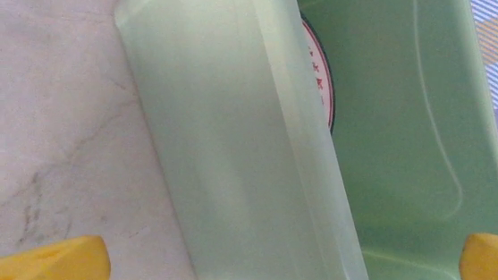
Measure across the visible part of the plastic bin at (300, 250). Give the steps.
Real size ≈ 28.6 cm
Edge pixels: (160, 158), (486, 85)
Size in the image = √((486 - 160)² + (158 - 85)²) = 334 px
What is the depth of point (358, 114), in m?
0.392
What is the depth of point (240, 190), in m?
0.202
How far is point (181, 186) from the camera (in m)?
0.268
